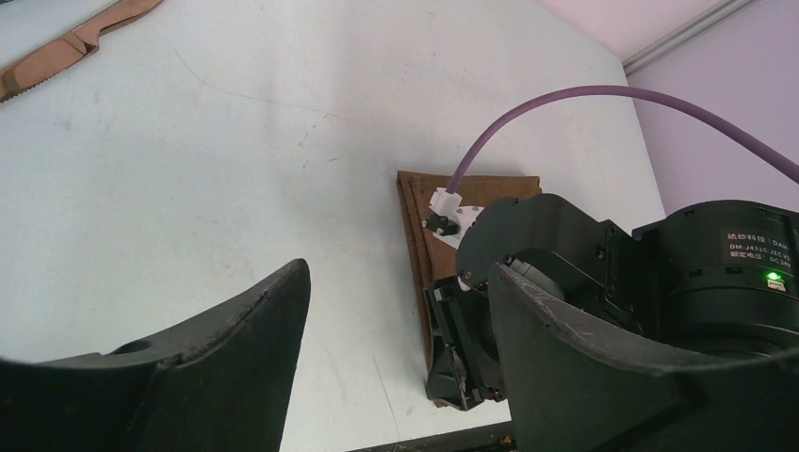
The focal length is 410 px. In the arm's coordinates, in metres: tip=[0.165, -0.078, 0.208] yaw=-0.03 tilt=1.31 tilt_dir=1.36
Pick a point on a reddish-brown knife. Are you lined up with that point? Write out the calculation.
Reddish-brown knife: pixel (75, 44)
Spot straight below the gripper: (252, 333)
Error right in the picture ≈ -0.155 m
Error up in the picture ≈ 0.198 m
Picture right, in the arm's axes = (cos(yaw), sin(yaw)) = (cos(-0.03), sin(-0.03)) = (1.000, -0.030)
Picture up, in the arm's axes = (-sin(yaw), cos(yaw)) = (0.030, 1.000)
Move = error right × picture right + error up × picture up = -0.155 × (1.000, -0.030) + 0.198 × (0.030, 1.000) = (-0.149, 0.203) m
Goal = tip + move = (0.165, -0.078) + (-0.149, 0.203) = (0.016, 0.125) m
Distance to move = √((-0.149)² + 0.203²) = 0.252 m
Lined up (within 0.02 m)? 0.252 ≥ 0.02, so no
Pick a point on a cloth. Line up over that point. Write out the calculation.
Cloth: pixel (481, 188)
Spot straight below the gripper: (252, 333)
Error right in the picture ≈ 0.248 m
Error up in the picture ≈ 0.187 m
Picture right, in the arm's axes = (cos(yaw), sin(yaw)) = (cos(-0.03), sin(-0.03)) = (1.000, -0.030)
Picture up, in the arm's axes = (-sin(yaw), cos(yaw)) = (0.030, 1.000)
Move = error right × picture right + error up × picture up = 0.248 × (1.000, -0.030) + 0.187 × (0.030, 1.000) = (0.254, 0.180) m
Goal = tip + move = (0.165, -0.078) + (0.254, 0.180) = (0.419, 0.102) m
Distance to move = √(0.254² + 0.180²) = 0.311 m
Lined up before moving (within 0.02 m)? 0.311 ≥ 0.02, so no
